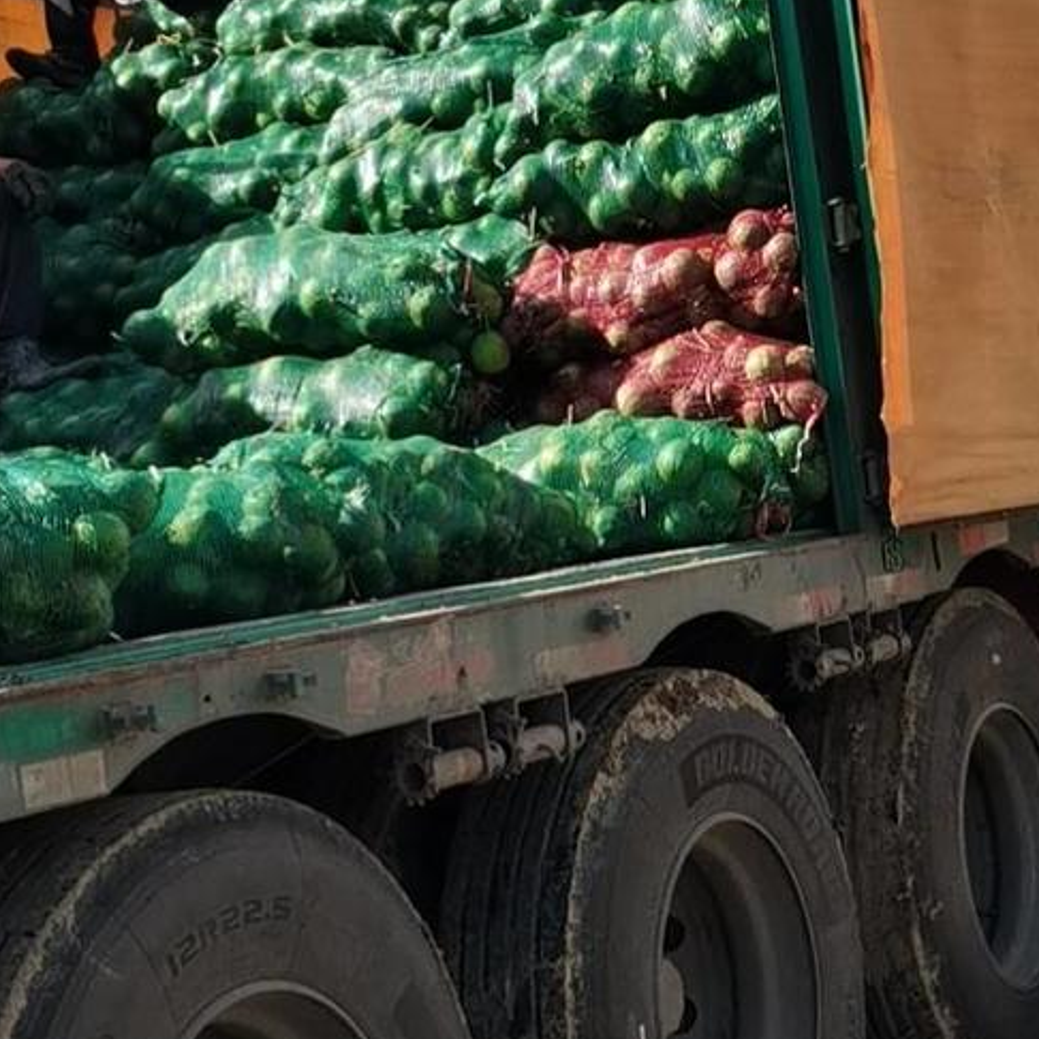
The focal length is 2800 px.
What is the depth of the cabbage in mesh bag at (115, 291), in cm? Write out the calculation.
Opposite edges: (42, 256), (198, 256)
True size ≈ 35.2 cm
Apparent size = 198 − 42 = 156 px
Depth = focal length × true size / apparent size = 2800 × 35.2 / 156 = 631.8 cm
